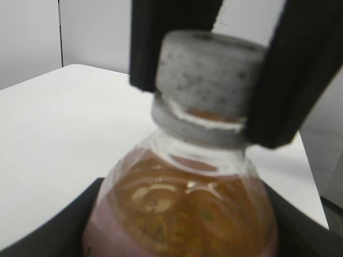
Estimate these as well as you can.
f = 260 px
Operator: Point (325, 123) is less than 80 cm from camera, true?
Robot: yes
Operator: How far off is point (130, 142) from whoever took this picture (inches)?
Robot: 16.4 in
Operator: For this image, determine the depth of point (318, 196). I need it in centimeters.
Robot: 34.1 cm
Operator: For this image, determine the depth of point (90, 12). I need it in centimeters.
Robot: 68.0 cm
